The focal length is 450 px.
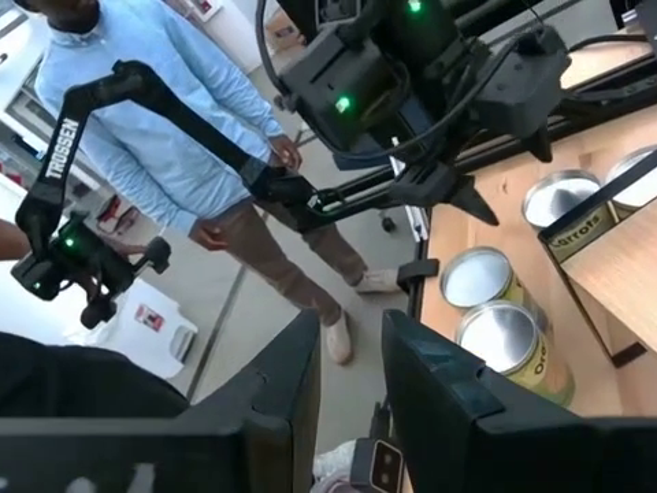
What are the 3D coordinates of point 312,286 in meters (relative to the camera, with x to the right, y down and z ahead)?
(-0.062, 0.153, 1.666)

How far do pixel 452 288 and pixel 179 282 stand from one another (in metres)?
3.06

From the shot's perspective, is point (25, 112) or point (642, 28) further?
point (25, 112)

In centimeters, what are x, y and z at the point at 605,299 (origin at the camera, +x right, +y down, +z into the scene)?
(17.1, 3.3, 27.6)

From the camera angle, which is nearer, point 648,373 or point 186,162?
point 648,373

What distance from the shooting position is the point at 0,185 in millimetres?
2476

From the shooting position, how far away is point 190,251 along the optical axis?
136.16 inches

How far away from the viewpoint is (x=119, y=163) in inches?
39.74

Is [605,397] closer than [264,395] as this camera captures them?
No

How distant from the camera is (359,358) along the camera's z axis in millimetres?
1685

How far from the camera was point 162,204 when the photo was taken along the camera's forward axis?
1107 millimetres

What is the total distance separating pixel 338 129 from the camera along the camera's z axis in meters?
0.33

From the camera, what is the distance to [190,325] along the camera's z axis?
259.6 centimetres

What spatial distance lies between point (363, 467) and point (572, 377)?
20.7 centimetres

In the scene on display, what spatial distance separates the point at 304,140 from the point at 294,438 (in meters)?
3.39

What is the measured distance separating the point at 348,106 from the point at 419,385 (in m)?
0.28

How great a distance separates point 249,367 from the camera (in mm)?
73
